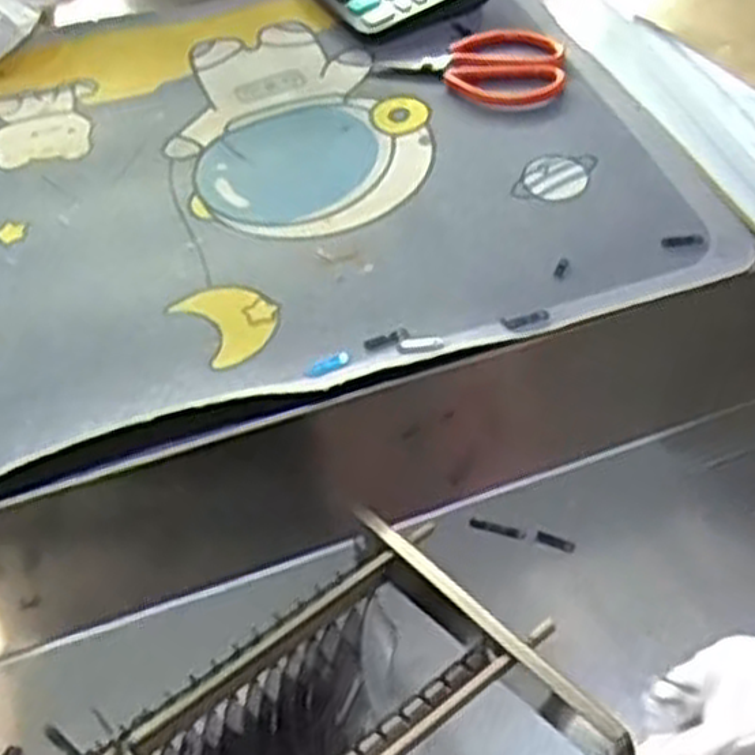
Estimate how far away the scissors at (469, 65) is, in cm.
72.0
